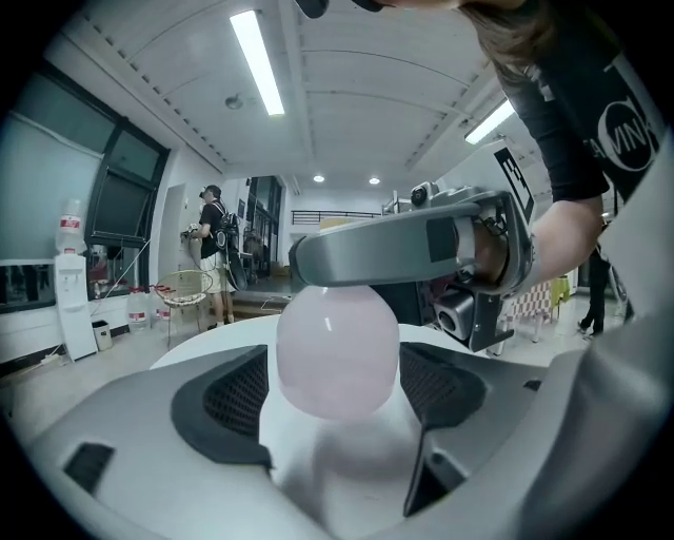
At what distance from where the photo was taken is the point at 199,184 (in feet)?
6.748

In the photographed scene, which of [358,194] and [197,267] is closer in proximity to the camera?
[197,267]

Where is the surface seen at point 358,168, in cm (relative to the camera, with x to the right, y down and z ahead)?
(41.0, -197.2, 279.5)

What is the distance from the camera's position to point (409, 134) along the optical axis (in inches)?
75.57

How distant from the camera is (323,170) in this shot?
2778mm

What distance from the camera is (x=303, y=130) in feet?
5.824

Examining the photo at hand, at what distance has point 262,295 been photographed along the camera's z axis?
2687mm

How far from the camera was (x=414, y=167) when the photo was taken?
2.534m

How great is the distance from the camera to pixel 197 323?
1647 mm

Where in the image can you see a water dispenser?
(72, 307)

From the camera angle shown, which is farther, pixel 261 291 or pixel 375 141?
pixel 261 291

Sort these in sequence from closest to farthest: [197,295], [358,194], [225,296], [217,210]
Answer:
[197,295] → [217,210] → [225,296] → [358,194]

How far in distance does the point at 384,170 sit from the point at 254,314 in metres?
3.460

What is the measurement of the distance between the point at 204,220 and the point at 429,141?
3.257 metres

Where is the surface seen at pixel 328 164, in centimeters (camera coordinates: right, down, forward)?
(-18.4, -202.9, 274.4)

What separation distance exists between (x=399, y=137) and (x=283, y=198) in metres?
4.525

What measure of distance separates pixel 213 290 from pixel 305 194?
16.731 feet

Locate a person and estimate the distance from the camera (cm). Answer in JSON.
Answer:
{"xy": [213, 253], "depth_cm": 142.3}

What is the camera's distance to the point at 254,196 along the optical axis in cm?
426.9
